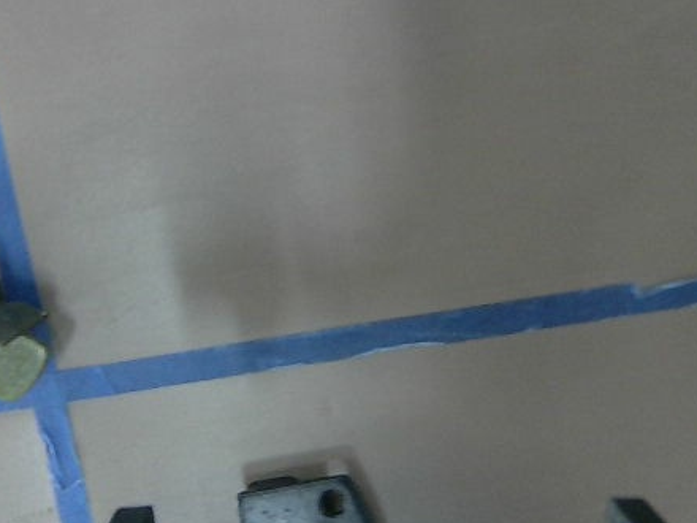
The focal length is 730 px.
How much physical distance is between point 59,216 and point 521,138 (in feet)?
0.45

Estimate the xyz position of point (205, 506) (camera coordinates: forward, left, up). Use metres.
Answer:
(0.233, 0.046, -0.078)

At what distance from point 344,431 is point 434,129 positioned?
9.6 centimetres

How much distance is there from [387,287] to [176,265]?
6.3 centimetres

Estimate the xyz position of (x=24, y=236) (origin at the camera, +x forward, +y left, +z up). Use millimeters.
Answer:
(213, 96, 7)

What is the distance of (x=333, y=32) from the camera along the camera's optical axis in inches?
8.07

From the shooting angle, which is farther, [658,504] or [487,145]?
[658,504]

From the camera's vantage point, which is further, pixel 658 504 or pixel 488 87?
pixel 658 504

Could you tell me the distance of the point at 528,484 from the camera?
0.771 feet

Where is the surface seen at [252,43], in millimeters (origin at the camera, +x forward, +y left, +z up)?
(205, 27, 61)

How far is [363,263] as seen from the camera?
0.22 meters

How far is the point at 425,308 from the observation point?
0.22 metres

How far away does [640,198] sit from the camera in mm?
217

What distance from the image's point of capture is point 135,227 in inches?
8.42

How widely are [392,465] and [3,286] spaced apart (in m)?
0.13

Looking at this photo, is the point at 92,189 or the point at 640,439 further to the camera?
the point at 640,439

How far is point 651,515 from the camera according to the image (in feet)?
0.45

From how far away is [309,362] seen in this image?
22.4cm

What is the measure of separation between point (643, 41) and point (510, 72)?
3.8cm

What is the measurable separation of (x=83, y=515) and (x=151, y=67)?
141 mm

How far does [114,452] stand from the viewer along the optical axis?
0.23 m
